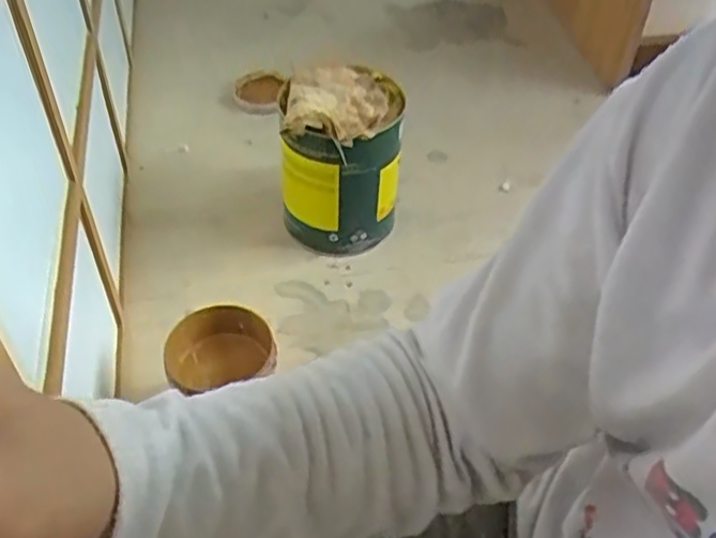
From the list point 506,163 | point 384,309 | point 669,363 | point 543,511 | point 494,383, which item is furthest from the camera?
point 506,163

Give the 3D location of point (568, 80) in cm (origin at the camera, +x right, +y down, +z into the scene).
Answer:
(37.0, -33.0, 123.6)

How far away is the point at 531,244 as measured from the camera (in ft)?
1.070

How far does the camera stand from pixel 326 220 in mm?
929

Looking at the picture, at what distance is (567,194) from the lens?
31.5 centimetres

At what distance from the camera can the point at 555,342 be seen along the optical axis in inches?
12.37

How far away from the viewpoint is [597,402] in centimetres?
31.3

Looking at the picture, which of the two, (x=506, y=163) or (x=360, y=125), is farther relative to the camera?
(x=506, y=163)

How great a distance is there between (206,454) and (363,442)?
0.089 metres

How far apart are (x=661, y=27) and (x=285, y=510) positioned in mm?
1084

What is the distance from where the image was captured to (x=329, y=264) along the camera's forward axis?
37.87 inches

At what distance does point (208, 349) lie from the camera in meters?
0.742

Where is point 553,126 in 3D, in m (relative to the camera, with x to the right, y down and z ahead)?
(0.329, -0.238, 1.183)

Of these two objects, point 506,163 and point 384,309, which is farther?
point 506,163

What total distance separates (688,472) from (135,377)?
2.360 feet

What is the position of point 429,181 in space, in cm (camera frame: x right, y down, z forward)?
(10.5, -12.7, 102.8)

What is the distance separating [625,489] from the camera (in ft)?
1.250

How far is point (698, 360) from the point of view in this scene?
0.845ft

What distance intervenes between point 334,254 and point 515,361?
0.655 metres

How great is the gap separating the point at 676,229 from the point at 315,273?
717 millimetres

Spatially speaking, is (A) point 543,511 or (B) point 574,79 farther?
(B) point 574,79

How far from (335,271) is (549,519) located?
1.796ft

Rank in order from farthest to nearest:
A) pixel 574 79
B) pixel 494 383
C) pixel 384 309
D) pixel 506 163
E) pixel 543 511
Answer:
pixel 574 79, pixel 506 163, pixel 384 309, pixel 543 511, pixel 494 383
